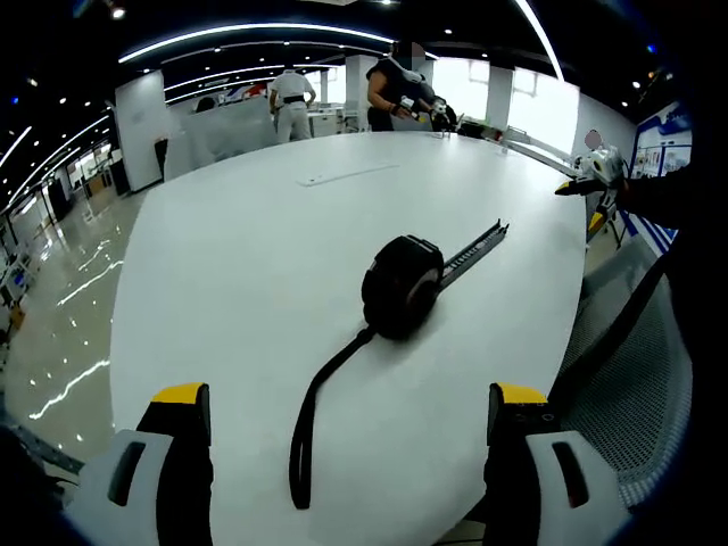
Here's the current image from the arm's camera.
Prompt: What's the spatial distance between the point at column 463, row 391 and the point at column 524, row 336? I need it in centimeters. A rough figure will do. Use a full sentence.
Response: The distance separating the point at column 463, row 391 and the point at column 524, row 336 is roughly 12 cm.

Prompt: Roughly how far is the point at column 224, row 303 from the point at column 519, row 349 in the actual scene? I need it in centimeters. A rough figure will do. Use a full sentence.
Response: A string stretched from the point at column 224, row 303 to the point at column 519, row 349 would measure 36 cm.

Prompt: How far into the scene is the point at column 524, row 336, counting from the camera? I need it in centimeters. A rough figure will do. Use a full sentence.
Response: Seen from the camera, the point at column 524, row 336 lies at a depth of 24 cm.

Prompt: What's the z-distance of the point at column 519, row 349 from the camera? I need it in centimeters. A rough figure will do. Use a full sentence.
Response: From the viewpoint of this photo, the point at column 519, row 349 is 22 cm away.

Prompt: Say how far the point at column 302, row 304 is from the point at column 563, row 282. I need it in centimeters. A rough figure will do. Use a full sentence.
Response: The point at column 302, row 304 and the point at column 563, row 282 are 43 cm apart.

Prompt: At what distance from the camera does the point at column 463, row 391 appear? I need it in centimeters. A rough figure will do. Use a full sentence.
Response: Along the camera's viewing axis, the point at column 463, row 391 is 19 cm out.

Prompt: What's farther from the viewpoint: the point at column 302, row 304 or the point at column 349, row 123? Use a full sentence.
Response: Ranking the point at column 302, row 304 and the point at column 349, row 123 by depth, the farther comes out as the point at column 349, row 123.

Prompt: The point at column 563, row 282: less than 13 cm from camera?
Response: No

